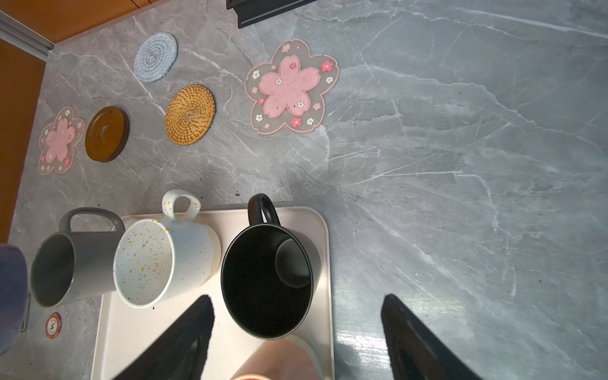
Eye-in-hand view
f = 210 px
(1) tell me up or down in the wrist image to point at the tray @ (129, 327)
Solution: down
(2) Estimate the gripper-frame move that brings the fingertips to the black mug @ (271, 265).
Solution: 3 cm to the left, 12 cm down, 14 cm forward
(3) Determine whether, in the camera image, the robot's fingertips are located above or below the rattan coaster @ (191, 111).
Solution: below
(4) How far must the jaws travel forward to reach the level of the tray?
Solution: around 15 cm
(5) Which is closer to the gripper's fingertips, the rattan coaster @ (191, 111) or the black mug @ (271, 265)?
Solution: the black mug
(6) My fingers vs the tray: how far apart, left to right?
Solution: 26 cm to the left
